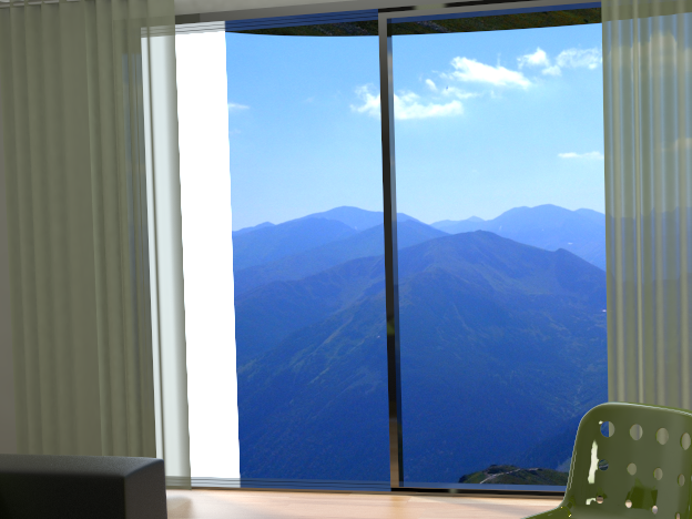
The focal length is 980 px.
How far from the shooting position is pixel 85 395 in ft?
17.3

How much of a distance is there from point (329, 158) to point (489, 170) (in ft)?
5.90

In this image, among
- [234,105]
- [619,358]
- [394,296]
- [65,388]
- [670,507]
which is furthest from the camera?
[234,105]

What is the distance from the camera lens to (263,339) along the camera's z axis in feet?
36.2

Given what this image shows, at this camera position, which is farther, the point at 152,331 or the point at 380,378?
the point at 380,378

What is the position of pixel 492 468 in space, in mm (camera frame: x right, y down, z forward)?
(1662, 2367, 10969)

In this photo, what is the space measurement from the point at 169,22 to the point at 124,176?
0.81m

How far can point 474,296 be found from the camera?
11.0 meters

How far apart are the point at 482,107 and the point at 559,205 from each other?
1.40 metres

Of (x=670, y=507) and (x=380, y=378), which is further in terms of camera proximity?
(x=380, y=378)

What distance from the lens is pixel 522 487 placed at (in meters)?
4.83

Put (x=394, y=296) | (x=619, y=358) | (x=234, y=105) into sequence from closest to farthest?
(x=619, y=358) < (x=394, y=296) < (x=234, y=105)

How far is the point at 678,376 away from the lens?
443cm

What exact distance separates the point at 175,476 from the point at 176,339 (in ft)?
2.32

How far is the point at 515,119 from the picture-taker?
35.7 ft

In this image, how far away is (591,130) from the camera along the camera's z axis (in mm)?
10645

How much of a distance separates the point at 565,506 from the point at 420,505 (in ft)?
6.37

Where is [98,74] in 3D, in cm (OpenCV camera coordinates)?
(-128, -96, 527)

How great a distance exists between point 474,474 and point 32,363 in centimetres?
671

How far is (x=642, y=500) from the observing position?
2.70 m

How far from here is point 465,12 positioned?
15.9 ft

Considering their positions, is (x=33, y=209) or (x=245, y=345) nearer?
(x=33, y=209)

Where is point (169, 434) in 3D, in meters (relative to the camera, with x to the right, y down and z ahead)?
(-0.91, 0.90, 5.13)
